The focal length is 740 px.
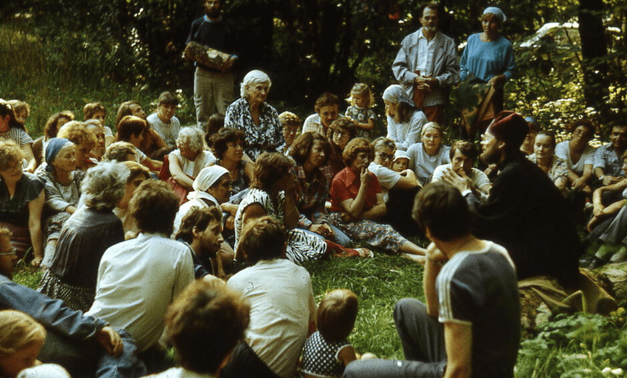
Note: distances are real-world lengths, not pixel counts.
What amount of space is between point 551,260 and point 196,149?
3783mm

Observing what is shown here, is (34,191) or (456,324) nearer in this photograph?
(456,324)

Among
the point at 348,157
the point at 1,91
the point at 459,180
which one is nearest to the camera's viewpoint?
the point at 459,180

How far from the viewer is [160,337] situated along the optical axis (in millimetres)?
4234

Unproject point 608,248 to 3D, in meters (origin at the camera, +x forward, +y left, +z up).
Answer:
(6.43, -2.57, -0.52)

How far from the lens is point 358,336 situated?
16.0ft

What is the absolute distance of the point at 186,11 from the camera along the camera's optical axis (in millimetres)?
13555

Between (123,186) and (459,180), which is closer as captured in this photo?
(123,186)

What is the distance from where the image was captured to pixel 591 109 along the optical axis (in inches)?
350

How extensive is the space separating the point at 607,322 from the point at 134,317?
2.87 meters

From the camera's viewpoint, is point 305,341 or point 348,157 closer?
point 305,341

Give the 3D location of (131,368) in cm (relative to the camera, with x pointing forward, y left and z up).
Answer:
(385, 95, -94)

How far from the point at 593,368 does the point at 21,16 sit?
15.5 m

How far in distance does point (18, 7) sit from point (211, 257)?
44.3ft

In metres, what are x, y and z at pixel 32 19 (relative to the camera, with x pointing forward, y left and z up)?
(16.00, 6.09, 3.69)

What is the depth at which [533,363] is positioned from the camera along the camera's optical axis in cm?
429

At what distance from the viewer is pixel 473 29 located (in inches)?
477

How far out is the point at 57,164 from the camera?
21.2 ft

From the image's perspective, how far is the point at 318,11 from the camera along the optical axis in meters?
13.3

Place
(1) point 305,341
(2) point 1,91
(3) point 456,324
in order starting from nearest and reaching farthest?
(3) point 456,324
(1) point 305,341
(2) point 1,91

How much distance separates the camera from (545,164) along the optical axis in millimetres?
7648

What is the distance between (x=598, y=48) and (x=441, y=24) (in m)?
2.33

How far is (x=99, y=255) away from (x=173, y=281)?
573 mm
